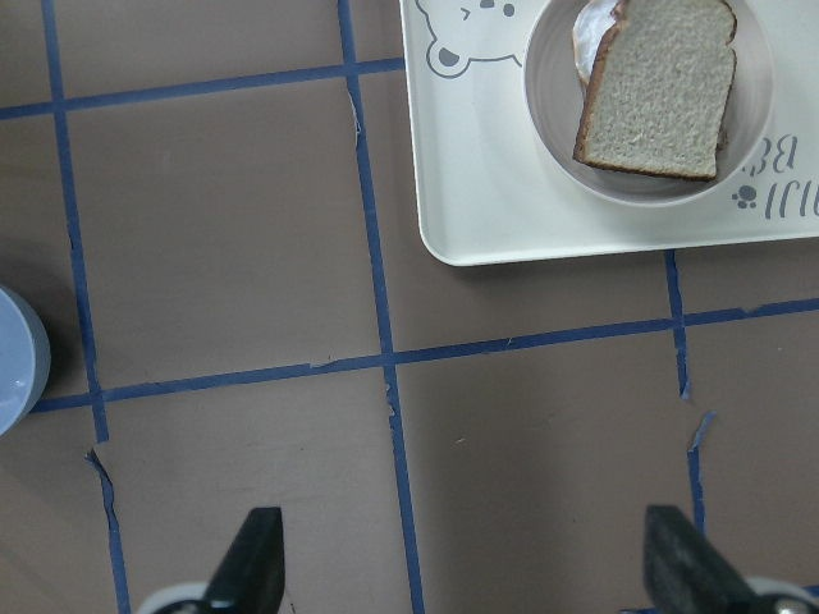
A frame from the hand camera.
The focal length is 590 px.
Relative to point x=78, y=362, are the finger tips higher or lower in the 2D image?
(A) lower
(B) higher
(A) lower
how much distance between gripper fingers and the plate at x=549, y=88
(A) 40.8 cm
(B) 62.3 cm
(A) 40.8 cm
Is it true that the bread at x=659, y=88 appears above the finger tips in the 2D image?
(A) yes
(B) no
(A) yes
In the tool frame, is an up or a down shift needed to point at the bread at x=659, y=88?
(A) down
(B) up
(B) up
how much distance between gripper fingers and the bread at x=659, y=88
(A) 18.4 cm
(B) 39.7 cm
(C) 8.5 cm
(B) 39.7 cm
